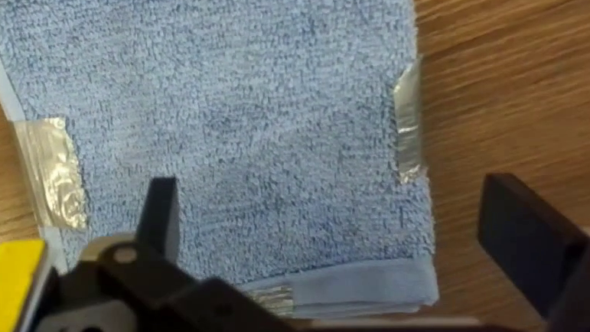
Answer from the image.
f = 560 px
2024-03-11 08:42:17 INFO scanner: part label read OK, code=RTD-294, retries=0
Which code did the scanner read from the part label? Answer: The scanner read the code RTD-294.
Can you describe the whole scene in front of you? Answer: A fuzzy blue towel lies on a brown wood-grain surface, held down by pieces of shiny silvery tape along its edges. My dark gripper fingers reach in at the lower left and the right. Something bright yellow is partly visible at the lower left edge.
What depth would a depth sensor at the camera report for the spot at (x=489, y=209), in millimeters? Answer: 165
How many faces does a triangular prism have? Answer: A triangular prism has five faces.
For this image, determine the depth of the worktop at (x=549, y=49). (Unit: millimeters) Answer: 255
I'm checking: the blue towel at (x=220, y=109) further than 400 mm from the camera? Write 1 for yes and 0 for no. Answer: 0
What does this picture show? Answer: It shows a blue towel fixed with shiny silvery tape to a wooden surface, with dark gripper fingers in the lower part of the view.
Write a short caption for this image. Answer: Blue towel taped to a wooden surface
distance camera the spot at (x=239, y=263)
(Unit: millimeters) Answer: 249
